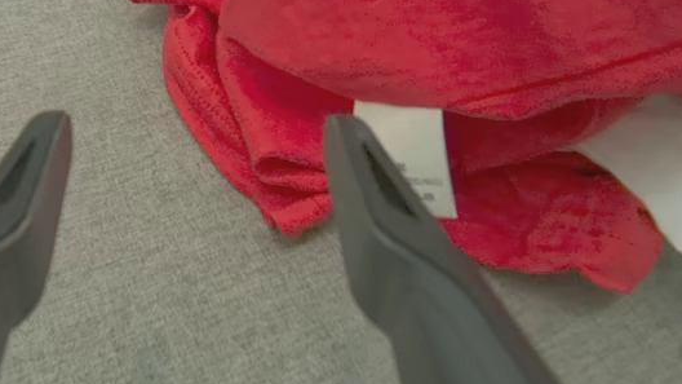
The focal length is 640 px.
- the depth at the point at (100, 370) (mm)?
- About 152 mm from the camera.
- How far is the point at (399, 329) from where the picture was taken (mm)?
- The depth is 84 mm.
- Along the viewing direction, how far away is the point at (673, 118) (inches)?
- It's roughly 6.8 in from the lens.
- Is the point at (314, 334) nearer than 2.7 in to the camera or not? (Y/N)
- N
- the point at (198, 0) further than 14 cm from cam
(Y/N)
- Y
